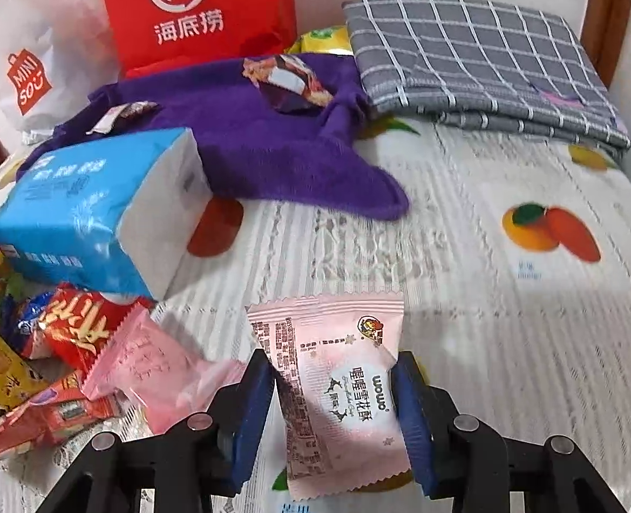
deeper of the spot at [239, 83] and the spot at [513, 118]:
the spot at [239, 83]
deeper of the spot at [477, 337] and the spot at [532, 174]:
the spot at [532, 174]
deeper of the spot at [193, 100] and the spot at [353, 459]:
the spot at [193, 100]
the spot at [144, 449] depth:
7 cm
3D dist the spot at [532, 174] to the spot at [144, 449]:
29 cm
